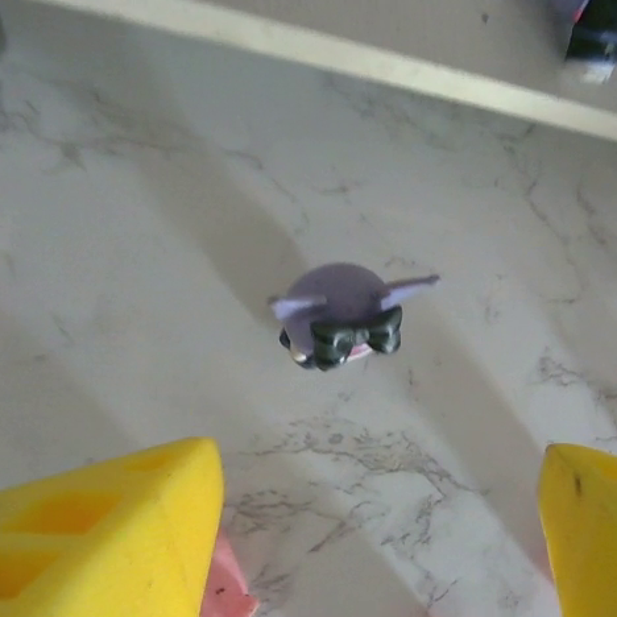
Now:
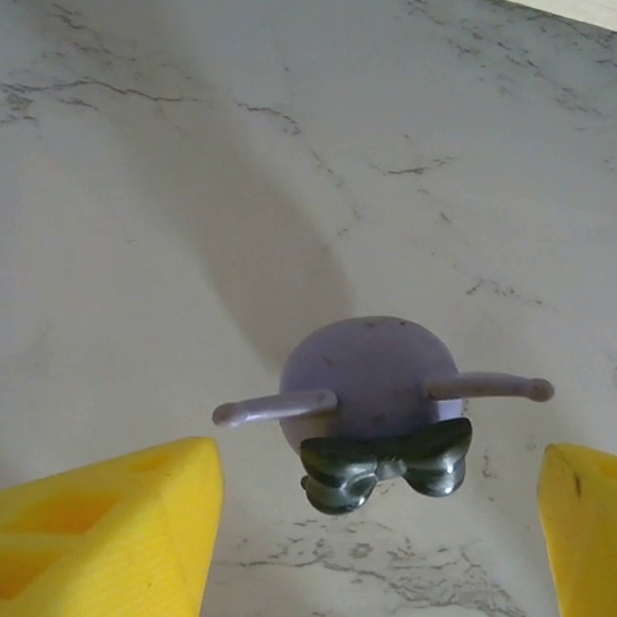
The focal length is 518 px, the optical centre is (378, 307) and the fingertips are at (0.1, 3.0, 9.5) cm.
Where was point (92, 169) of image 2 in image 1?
[126, 196]
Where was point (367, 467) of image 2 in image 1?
[346, 333]
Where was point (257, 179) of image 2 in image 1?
[237, 199]
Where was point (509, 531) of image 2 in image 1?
[431, 419]
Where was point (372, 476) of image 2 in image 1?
[350, 340]
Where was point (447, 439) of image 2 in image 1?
[388, 315]
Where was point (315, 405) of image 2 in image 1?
[315, 299]
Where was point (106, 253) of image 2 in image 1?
[140, 250]
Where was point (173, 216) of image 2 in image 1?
[183, 224]
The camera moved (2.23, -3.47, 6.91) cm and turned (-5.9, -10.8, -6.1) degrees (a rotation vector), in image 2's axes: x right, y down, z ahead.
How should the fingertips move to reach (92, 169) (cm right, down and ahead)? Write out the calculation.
Same point in image 1: (126, 196)
Lens distortion: small
Without the rotation = (126, 196) rotated by (5.9, 10.8, 6.1) degrees = (247, 128)
Shift in x = 247 − 92 = 155 px
Pixels from centre = 247 − 378 = -131 px
Depth = (focal length × move right − pixels from centre × move ahead) / shift = (518 × 2.23 − (-131) × 6.91) / 155 = (1155.14 − (-905.21)) / 155 = 2060.35 / 155 = 13.3 cm
Right of the camera = (x − centre x) × depth / focal length = (92 − 378) × 13.3 / 518 = -7.3 cm
Down from the camera = (y − centre y) × depth / focal length = (169 − 307) × 13.3 / 518 = -3.5 cm
Offset = (right, down, depth) − fingertips = (-7.3, -3.5, 13.3) − (0.1, 3.0, 9.5) = (-7.4, -6.5, 3.8) cm
Between the fingers? no
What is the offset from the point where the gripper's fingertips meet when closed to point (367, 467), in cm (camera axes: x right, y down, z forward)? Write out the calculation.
Same point in image 1: (346, 333)
Lens distortion: small
Without the rotation = (346, 333) rotated by (5.9, 10.8, 6.1) degrees = (444, 281)
Shift in y = 281 − 467 = -186 px
Pixels from centre = 281 − 307 = -26 px
Depth = (focal length × move down − pixels from centre × move ahead) / shift = (518 × (-3.47) − (-26) × 6.91) / (-186) = (-1797.46 − (-179.66)) / (-186) = -1617.8 / (-186) = 8.7 cm
Right of the camera = (x − centre x) × depth / focal length = (367 − 378) × 8.7 / 518 = -0.2 cm
Down from the camera = (y − centre y) × depth / focal length = (467 − 307) × 8.7 / 518 = 2.7 cm
Offset = (right, down, depth) − fingertips = (-0.2, 2.7, 8.7) − (0.1, 3.0, 9.5) = (-0.3, -0.3, -0.8) cm
Between the fingers? yes
